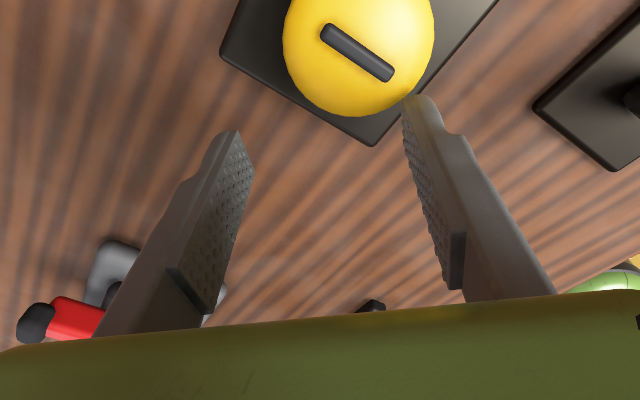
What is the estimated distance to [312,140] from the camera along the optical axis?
0.187 metres

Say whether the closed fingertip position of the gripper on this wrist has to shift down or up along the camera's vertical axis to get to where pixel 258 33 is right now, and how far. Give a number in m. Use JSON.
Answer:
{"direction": "up", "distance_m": 0.042}

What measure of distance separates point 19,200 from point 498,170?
303 millimetres

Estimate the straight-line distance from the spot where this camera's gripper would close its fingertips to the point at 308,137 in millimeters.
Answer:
44

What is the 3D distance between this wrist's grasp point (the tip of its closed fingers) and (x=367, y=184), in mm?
71

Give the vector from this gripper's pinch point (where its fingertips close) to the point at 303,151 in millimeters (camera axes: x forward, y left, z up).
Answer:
(48, 10, -2)

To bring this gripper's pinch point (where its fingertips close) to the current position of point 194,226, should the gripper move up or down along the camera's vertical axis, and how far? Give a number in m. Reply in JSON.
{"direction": "down", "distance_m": 0.037}

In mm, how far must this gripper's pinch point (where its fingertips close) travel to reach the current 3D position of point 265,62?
43

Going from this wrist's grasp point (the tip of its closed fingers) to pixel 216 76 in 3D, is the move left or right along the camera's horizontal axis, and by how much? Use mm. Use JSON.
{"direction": "left", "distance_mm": 52}

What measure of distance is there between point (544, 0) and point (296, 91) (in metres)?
0.111

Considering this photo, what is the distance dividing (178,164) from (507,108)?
18.3cm

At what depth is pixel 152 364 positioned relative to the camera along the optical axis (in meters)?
0.049

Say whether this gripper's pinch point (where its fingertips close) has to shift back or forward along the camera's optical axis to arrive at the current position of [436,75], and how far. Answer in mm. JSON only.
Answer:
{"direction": "forward", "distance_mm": 19}

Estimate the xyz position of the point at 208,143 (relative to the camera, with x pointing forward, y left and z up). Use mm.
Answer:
(191, 63, 32)

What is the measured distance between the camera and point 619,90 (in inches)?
6.12

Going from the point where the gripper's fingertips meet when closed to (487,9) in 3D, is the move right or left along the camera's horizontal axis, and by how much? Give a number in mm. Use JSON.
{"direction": "right", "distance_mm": 67}

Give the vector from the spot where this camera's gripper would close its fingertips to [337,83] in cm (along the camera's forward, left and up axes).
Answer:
(-2.3, -0.5, 1.2)

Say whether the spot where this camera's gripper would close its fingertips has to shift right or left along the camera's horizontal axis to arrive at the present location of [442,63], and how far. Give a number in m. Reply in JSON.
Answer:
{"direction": "right", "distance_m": 0.054}

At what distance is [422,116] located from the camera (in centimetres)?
11.1

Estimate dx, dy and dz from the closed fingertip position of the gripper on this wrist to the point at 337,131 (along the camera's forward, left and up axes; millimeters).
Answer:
(40, -8, 7)
